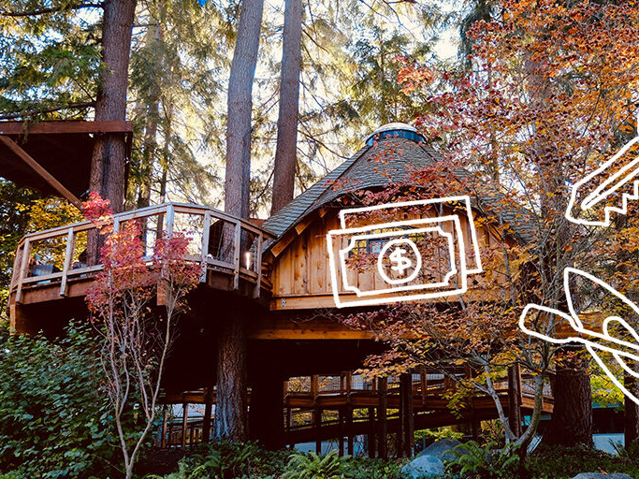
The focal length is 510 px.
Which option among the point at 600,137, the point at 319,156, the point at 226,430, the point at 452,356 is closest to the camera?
the point at 600,137

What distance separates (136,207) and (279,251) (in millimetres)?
9261

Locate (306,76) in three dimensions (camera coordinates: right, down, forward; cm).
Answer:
(-47, -584, 1822)

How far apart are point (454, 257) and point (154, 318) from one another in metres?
5.40

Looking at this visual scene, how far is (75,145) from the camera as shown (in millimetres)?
11941

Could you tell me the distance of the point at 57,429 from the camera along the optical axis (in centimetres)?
734

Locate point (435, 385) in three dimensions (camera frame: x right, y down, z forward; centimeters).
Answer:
(396, 500, 1734)

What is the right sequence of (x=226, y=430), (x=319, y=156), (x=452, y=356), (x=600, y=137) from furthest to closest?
(x=319, y=156) → (x=226, y=430) → (x=452, y=356) → (x=600, y=137)

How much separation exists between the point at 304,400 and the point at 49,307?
30.9 feet

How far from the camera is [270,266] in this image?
34.8ft

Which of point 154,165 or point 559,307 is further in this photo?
point 154,165

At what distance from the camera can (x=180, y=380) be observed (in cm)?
1399

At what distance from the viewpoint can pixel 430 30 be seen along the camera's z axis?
15.4 m

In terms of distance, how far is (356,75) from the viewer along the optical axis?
17.5 m

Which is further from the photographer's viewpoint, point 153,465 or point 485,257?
point 153,465

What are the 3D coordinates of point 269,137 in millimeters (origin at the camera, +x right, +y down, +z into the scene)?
(-1727, -3569, 17753)

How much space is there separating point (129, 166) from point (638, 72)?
11724 millimetres

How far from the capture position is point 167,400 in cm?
1809

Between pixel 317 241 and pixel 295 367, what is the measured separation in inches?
188

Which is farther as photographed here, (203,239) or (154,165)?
(154,165)

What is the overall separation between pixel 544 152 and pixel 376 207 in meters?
2.06

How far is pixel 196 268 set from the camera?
25.1 feet

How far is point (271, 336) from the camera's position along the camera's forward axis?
10.4m
